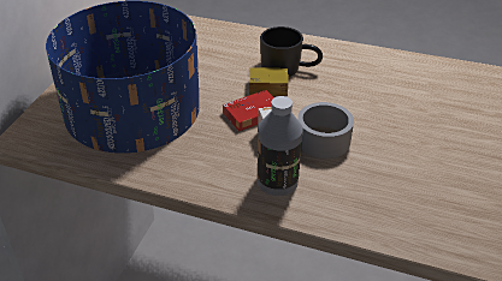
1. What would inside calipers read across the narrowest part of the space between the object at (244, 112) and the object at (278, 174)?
Around 11 centimetres
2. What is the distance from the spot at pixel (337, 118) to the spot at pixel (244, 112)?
Around 16 centimetres
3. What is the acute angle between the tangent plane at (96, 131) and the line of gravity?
Around 1°
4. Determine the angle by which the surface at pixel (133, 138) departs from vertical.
Around 1°
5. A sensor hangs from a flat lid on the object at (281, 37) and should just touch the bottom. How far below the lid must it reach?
Around 6 centimetres
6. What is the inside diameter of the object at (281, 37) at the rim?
Around 7 centimetres
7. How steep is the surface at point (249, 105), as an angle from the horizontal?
Around 0°
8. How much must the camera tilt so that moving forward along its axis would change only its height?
Around 50°
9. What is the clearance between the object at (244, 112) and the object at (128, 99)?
Around 4 centimetres
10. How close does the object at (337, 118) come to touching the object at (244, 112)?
Around 5 centimetres
